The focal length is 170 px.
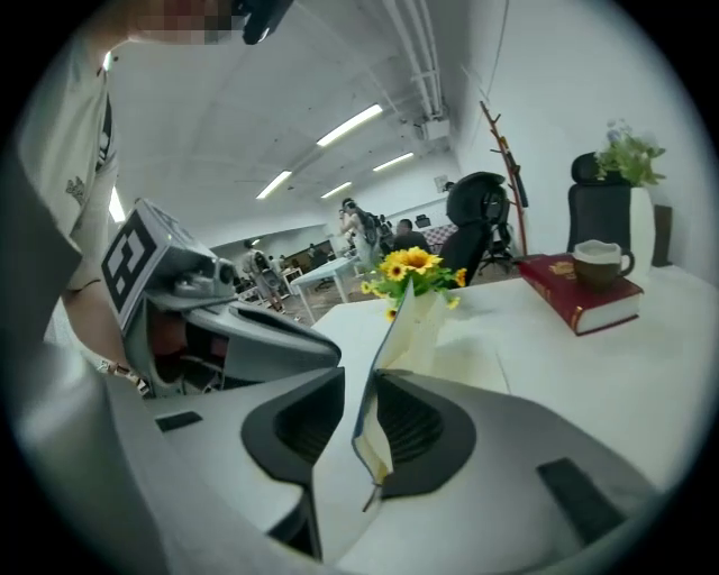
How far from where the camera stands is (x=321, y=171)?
4190 mm

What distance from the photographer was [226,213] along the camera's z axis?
3190 mm

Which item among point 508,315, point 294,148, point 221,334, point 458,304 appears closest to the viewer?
point 221,334

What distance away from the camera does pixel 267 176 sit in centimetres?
348.2

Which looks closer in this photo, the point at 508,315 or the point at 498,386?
the point at 498,386

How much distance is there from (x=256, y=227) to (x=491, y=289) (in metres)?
5.014

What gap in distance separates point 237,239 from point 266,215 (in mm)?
1137

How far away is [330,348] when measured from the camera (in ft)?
0.379

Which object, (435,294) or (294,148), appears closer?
(435,294)

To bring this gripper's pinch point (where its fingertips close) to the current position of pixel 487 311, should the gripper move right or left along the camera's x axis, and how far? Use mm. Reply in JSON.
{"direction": "right", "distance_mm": 272}

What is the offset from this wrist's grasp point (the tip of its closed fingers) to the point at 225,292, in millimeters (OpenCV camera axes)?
(-114, -45, 17)

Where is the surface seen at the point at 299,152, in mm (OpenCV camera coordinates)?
(-1431, -2942, 3081)

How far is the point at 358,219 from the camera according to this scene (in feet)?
7.005

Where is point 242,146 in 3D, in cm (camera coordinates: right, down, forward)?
(-222.9, -252.1, 217.8)

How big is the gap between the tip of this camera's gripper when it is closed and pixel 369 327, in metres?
0.325

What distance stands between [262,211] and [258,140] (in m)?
2.092

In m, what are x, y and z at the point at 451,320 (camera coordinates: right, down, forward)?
(0.187, 0.080, 0.332)

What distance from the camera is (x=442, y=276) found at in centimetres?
31.0

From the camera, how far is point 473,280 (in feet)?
6.689

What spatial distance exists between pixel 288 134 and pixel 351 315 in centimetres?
375.9

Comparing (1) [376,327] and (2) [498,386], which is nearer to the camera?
(2) [498,386]

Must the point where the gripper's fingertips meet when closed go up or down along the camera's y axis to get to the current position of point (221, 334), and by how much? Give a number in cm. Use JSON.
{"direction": "up", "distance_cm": 2.5}

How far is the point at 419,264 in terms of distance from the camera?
1.078 feet

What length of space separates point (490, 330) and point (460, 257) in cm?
23.9

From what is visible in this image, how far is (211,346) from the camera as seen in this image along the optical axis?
0.249 ft

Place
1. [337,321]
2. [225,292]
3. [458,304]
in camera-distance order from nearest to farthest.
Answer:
[225,292] < [458,304] < [337,321]

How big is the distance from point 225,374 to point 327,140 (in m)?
3.292
